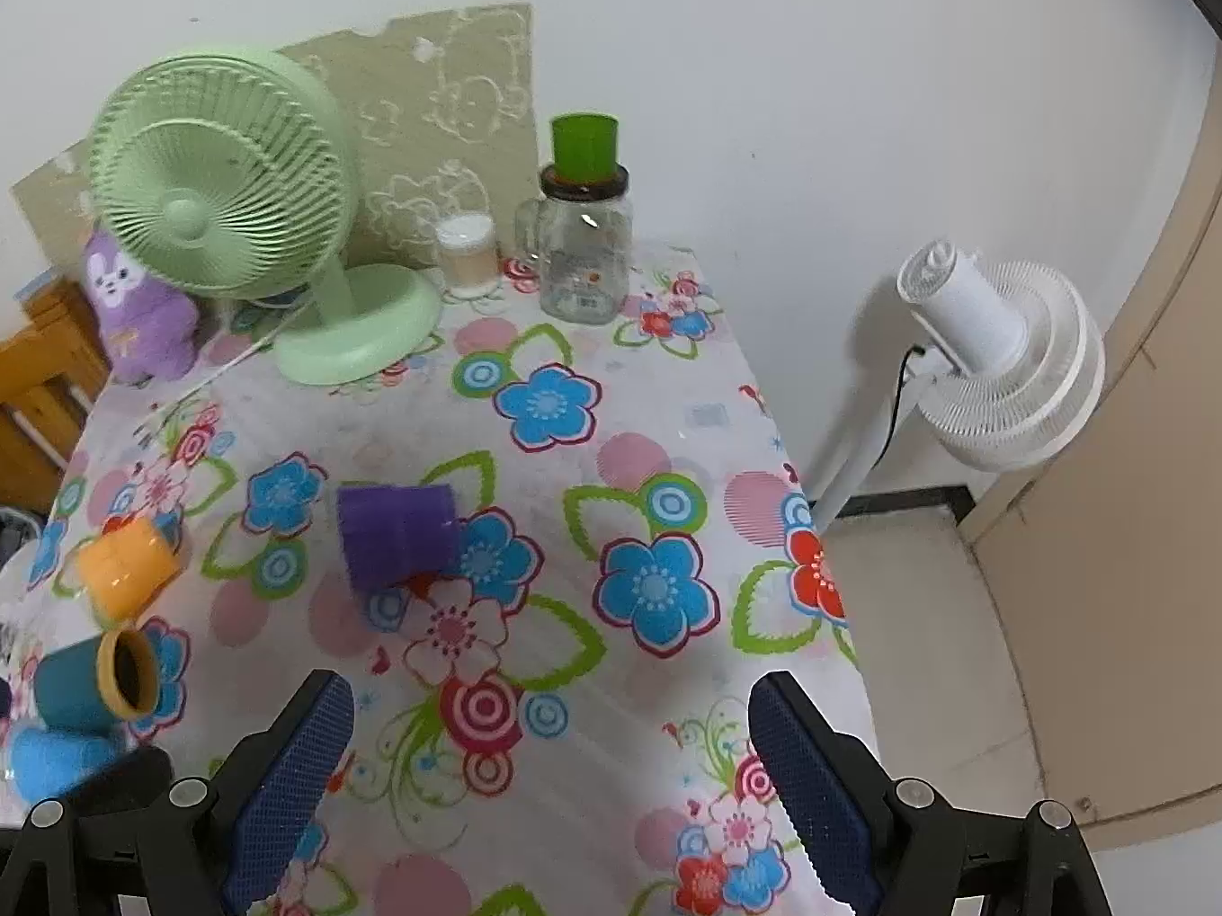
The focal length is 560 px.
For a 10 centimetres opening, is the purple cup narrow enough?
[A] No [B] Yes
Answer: B
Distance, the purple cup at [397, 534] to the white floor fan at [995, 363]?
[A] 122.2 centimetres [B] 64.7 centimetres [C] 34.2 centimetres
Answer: B
